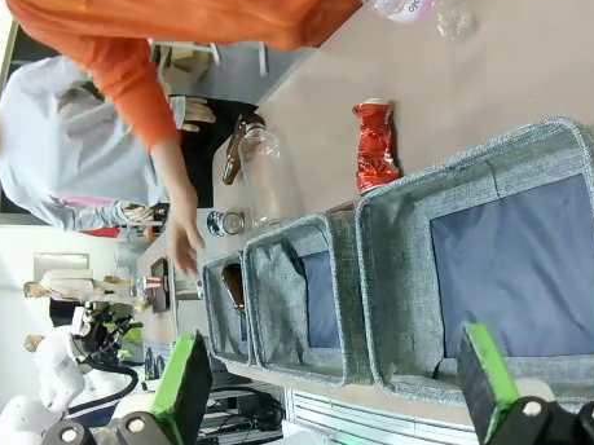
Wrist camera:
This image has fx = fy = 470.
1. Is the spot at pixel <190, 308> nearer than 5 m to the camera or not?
yes
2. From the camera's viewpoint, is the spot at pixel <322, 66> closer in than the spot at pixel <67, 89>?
yes
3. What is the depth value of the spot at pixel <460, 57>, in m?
0.493 m
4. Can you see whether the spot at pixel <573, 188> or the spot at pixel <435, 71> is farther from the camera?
the spot at pixel <435, 71>
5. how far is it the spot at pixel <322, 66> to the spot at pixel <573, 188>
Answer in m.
0.516 m
